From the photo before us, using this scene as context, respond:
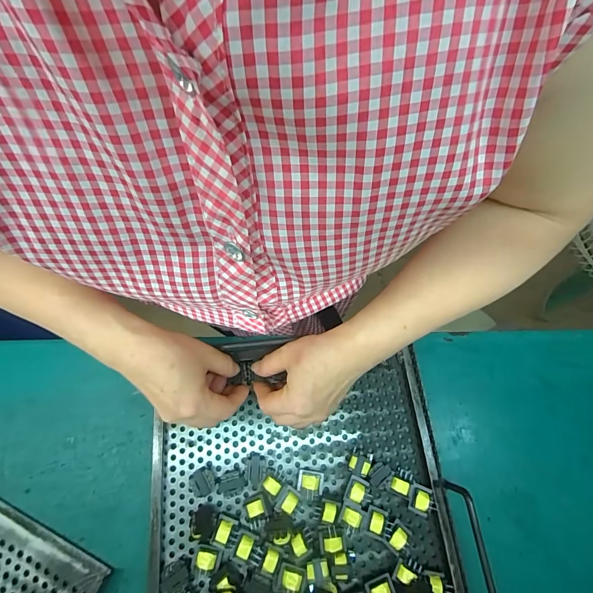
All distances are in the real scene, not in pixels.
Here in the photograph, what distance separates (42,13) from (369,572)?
16.56 inches

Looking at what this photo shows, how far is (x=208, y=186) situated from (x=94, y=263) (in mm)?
85

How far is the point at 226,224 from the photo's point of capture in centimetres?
15.7

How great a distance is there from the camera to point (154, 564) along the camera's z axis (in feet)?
0.952

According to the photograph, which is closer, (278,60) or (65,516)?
(278,60)

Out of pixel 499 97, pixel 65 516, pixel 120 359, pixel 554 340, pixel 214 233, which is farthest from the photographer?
pixel 554 340

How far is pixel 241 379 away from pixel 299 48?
0.985 feet

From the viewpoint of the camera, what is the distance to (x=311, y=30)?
10.2 centimetres

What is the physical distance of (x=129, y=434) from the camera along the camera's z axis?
0.342 metres

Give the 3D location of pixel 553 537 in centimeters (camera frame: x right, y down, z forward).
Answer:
(26.1, 24.5, 33.8)

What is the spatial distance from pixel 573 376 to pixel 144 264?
0.467m

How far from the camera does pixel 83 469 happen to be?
33.0cm

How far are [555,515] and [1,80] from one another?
1.736 feet

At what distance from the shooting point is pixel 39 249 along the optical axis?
0.171 m

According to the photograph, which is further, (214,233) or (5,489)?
(5,489)

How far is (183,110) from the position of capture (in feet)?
0.398

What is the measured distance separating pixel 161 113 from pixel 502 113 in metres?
0.131

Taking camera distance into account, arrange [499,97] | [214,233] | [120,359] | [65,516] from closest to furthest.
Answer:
[499,97], [214,233], [120,359], [65,516]

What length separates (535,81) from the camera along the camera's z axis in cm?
11.8

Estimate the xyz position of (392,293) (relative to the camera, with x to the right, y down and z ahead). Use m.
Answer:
(0.079, -0.002, 0.273)

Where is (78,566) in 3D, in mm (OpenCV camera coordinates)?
(-195, 241, 297)

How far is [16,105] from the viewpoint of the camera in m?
0.123

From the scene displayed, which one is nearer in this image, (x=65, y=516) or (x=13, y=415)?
(x=65, y=516)
